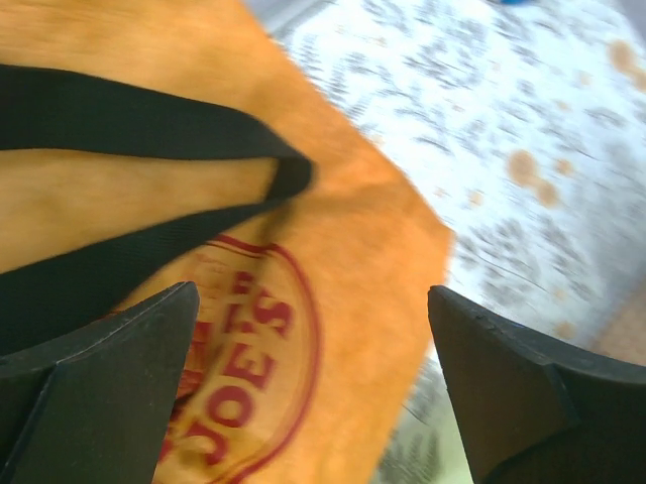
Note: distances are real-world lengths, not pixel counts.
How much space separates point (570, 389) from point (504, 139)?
1.283 ft

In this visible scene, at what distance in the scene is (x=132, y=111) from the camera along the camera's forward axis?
18.3cm

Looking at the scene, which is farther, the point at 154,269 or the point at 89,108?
the point at 154,269

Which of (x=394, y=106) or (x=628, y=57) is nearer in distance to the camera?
(x=394, y=106)

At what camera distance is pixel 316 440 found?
0.676 feet

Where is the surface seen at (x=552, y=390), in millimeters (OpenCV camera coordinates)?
(44, 27, 72)

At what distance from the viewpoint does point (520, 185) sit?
405 mm

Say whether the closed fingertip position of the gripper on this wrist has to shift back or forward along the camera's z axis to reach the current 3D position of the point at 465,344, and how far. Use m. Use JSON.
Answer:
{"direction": "back", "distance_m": 0.036}

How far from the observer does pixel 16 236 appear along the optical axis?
17.5cm

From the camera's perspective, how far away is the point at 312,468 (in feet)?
0.672

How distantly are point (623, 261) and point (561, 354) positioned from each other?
0.461 m

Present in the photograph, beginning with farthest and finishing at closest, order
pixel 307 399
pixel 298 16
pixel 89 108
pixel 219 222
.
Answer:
pixel 298 16 > pixel 219 222 > pixel 307 399 > pixel 89 108

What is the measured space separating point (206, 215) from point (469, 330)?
0.525 feet

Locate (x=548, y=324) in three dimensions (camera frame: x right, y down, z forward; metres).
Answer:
(0.242, 0.081, 0.406)

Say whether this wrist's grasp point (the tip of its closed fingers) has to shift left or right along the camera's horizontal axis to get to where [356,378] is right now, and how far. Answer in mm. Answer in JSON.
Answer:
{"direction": "right", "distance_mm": 25}

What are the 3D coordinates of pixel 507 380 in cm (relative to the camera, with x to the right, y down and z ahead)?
(4.3, 3.1, 8.9)

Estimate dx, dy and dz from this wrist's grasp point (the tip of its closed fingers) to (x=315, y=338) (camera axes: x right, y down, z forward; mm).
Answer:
(2, 31, 62)

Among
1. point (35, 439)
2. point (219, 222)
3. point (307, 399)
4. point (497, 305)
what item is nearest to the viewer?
point (35, 439)

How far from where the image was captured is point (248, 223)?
241 mm

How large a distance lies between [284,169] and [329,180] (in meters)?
0.035

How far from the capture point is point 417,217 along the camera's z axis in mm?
283

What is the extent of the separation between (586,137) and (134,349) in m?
0.502

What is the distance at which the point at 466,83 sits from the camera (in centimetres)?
39.4

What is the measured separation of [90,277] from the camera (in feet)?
0.613

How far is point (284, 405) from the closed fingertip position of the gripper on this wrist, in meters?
0.078

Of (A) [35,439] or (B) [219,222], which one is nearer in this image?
(A) [35,439]

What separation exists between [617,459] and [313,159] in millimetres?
236
